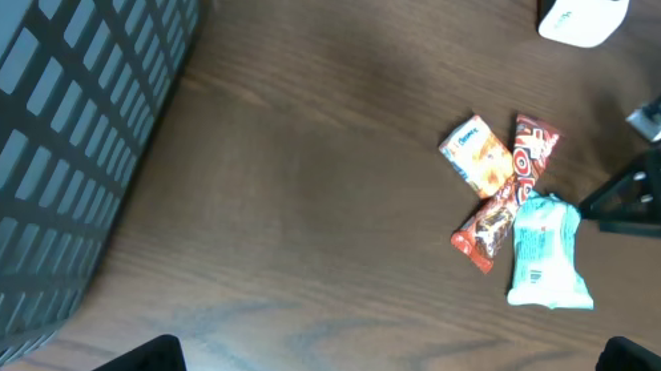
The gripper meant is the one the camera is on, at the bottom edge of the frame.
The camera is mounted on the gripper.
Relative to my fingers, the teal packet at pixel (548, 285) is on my right.
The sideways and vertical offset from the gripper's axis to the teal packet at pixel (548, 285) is 17 cm right and 20 cm down.
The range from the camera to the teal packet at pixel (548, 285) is 46 cm.
